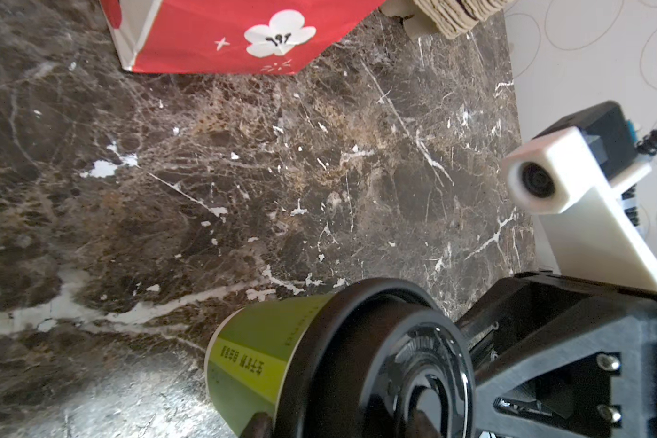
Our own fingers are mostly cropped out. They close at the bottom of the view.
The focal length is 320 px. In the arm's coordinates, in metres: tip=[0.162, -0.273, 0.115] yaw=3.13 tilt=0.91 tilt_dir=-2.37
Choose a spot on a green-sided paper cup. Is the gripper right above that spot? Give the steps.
Green-sided paper cup: pixel (254, 341)
Spot straight below the gripper: (336, 431)
Offset right in the image ~ -0.003 m
Offset up in the image ~ 0.020 m
Image right, in the arm's axes = (cos(yaw), sin(yaw)) = (cos(3.13), sin(3.13)) = (-1.000, 0.012)
Image up, in the arm's axes = (-sin(yaw), cos(yaw)) = (-0.012, -1.000)
Move = offset right * image right + offset up * image up = -0.003 * (-1.000, 0.012) + 0.020 * (-0.012, -1.000) = (0.003, -0.020) m
New position = tip + move = (0.162, -0.273) + (0.003, -0.020) = (0.165, -0.293) m
Distance to move = sqrt(0.003**2 + (-0.020)**2) = 0.02022 m
Lined up (within 0.02 m)? 0.02022 >= 0.02, so no
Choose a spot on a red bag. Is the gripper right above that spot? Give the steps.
Red bag: pixel (251, 22)
Spot straight below the gripper: (336, 431)
Offset right in the image ~ -0.012 m
Offset up in the image ~ 0.149 m
Image right, in the arm's axes = (cos(yaw), sin(yaw)) = (cos(3.13), sin(3.13)) = (-1.000, 0.012)
Image up, in the arm's axes = (-sin(yaw), cos(yaw)) = (-0.012, -1.000)
Move = offset right * image right + offset up * image up = -0.012 * (-1.000, 0.012) + 0.149 * (-0.012, -1.000) = (0.010, -0.149) m
New position = tip + move = (0.162, -0.273) + (0.010, -0.149) = (0.172, -0.422) m
Distance to move = sqrt(0.010**2 + (-0.149)**2) = 0.149 m
Lined up (within 0.02 m)? 0.149 >= 0.02, so no
